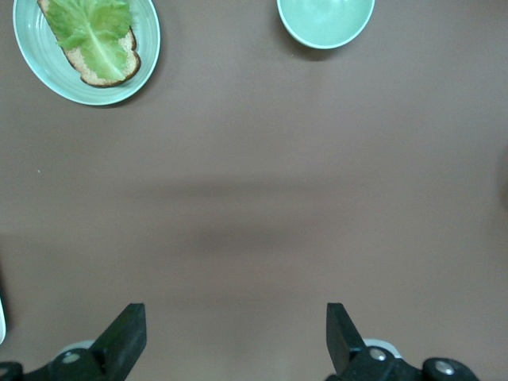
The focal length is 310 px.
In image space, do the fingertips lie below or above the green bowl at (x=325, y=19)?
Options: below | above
below
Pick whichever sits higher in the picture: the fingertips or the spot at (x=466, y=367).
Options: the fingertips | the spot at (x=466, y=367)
the fingertips
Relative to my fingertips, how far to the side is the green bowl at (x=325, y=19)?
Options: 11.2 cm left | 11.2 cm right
11.2 cm right
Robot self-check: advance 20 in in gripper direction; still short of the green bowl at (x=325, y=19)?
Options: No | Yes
No
